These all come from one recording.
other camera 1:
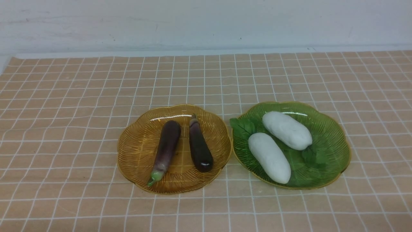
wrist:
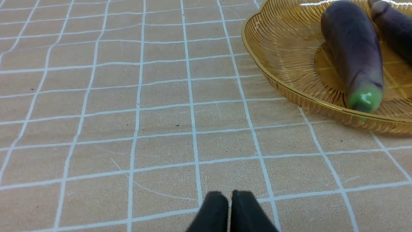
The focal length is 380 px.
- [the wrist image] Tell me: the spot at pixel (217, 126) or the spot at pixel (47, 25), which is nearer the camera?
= spot at pixel (217, 126)
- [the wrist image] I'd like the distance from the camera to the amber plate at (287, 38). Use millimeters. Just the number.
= 400
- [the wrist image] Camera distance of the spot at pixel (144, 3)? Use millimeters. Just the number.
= 484
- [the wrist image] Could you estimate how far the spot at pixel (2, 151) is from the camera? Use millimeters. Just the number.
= 294
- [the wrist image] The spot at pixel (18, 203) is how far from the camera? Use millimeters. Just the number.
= 257
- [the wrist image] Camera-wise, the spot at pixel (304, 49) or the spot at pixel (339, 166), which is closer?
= spot at pixel (339, 166)
